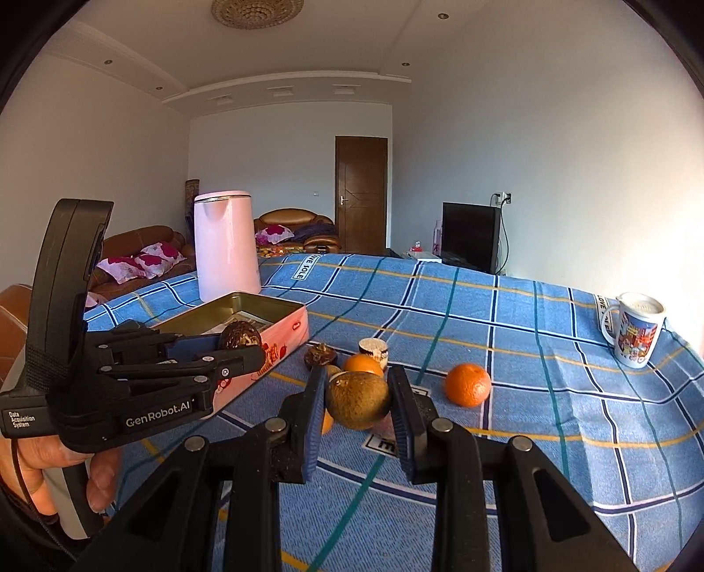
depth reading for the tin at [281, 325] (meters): 0.31
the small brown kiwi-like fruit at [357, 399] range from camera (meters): 0.10
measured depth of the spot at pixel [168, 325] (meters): 0.30
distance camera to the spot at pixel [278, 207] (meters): 4.07
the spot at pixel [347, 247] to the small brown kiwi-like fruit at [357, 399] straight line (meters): 4.56
